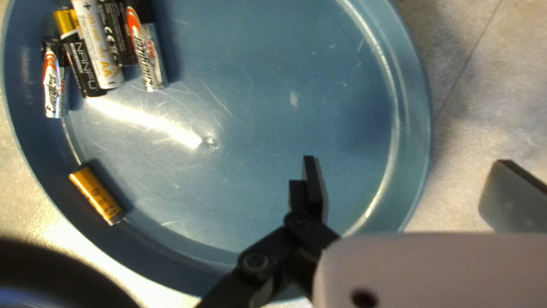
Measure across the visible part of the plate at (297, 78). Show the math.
Real size: about 26.9 cm
Opposite edges: (20, 147), (429, 147)
Size in pixels = 429 - 20 = 409 px
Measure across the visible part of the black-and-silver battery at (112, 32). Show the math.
Real size: about 1.3 cm
Opposite edges: (105, 35), (127, 29)
Size in pixels = sqrt((127 - 105)^2 + (35 - 29)^2) = 23 px
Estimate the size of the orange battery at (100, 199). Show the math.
Real size: about 4.8 cm
Opposite edges: (78, 171), (118, 222)
Size in pixels = sqrt((118 - 78)^2 + (222 - 171)^2) = 65 px
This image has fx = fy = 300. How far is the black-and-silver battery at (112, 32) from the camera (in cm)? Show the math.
Distance from the camera = focal length * real size / size in pixels = 300 * 1.3 / 23 = 17.0 cm
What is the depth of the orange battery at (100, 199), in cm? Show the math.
Distance from the camera = focal length * real size / size in pixels = 300 * 4.8 / 65 = 22.2 cm
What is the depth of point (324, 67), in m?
0.17
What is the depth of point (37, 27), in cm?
17.7
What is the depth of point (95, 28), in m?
0.17
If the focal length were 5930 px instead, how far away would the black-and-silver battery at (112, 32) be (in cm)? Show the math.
Distance from the camera = focal length * real size / size in pixels = 5930 * 1.3 / 23 = 335.2 cm
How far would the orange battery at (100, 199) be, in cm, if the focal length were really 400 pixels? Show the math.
Distance from the camera = focal length * real size / size in pixels = 400 * 4.8 / 65 = 29.5 cm
